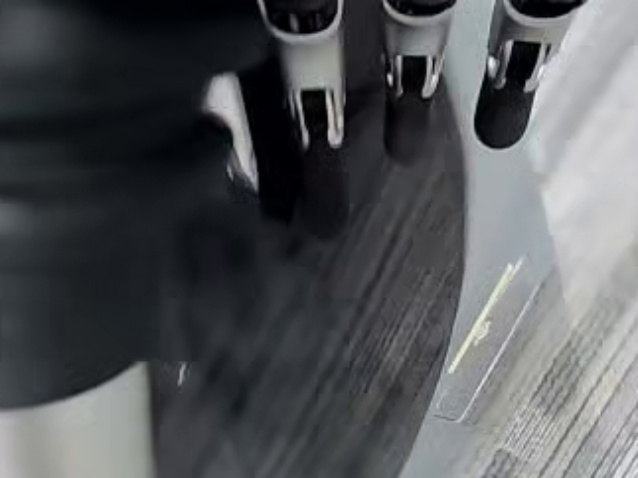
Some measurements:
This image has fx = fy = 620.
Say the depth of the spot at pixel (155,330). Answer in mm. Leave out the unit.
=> 79
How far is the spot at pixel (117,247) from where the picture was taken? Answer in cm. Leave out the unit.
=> 6.7
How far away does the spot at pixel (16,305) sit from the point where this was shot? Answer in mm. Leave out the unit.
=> 65
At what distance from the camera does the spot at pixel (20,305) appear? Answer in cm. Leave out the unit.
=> 6.5
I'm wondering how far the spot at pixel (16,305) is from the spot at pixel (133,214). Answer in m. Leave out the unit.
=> 0.015
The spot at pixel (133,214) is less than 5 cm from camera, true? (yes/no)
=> no
